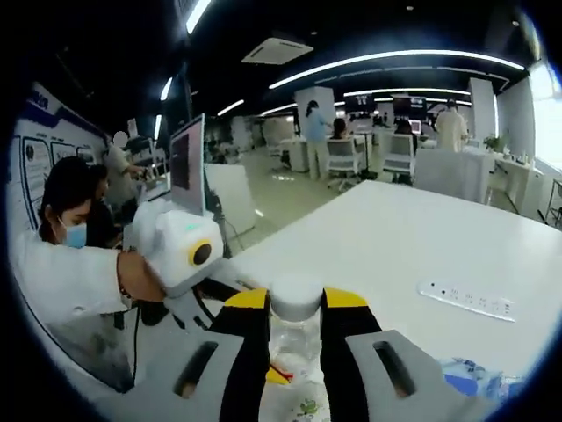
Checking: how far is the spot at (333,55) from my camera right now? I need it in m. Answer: 3.01 m
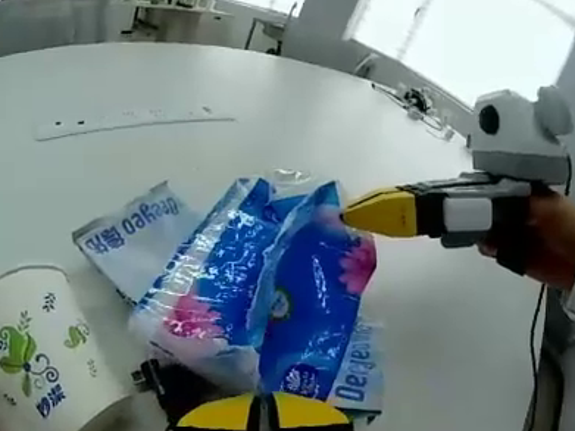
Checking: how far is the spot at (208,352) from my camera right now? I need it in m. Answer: 0.12 m
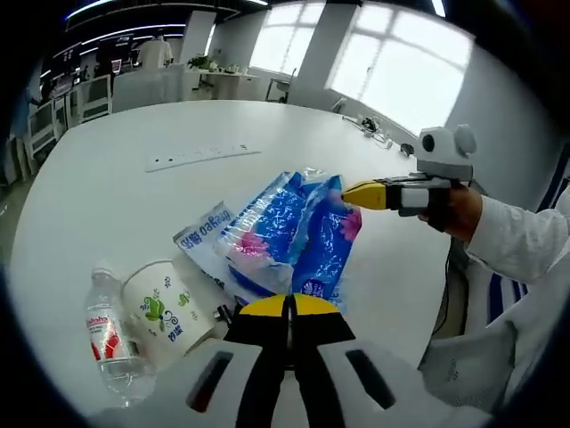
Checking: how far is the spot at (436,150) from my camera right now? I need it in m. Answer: 0.17 m
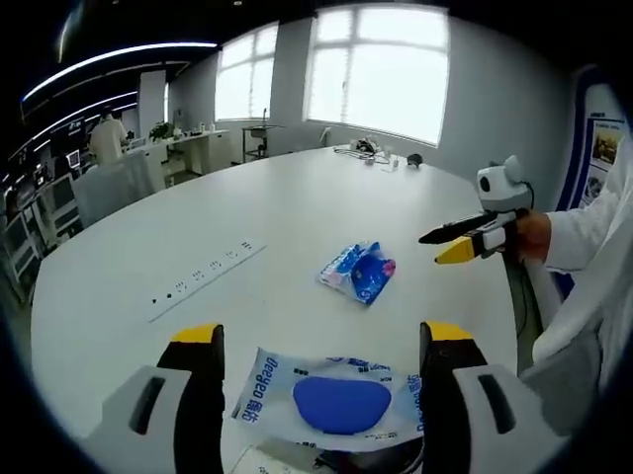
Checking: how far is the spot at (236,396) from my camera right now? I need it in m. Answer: 0.18 m
